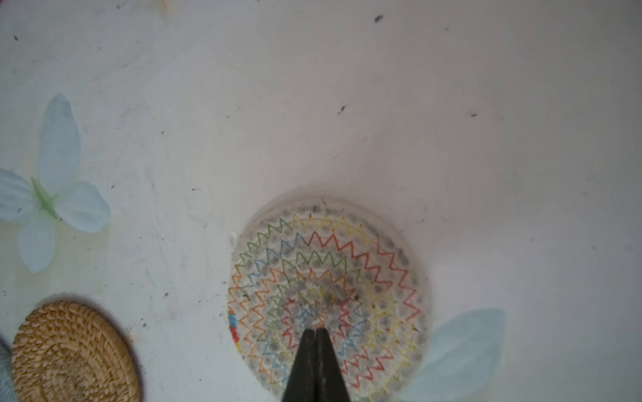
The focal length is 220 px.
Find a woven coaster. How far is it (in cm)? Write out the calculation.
Position in the image: (324, 268)
Endpoints: (228, 296), (428, 302)
Span in the image = sqrt((428 - 228)^2 + (302 - 296)^2) = 200 px
Physical span: about 10.4 cm
Distance = focal length * physical span / span in the image = 220 * 10.4 / 200 = 11.4 cm
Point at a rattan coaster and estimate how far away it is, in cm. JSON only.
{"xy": [72, 363], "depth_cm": 15.2}
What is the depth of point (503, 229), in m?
0.098
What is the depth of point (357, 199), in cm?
10.9
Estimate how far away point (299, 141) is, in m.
0.112
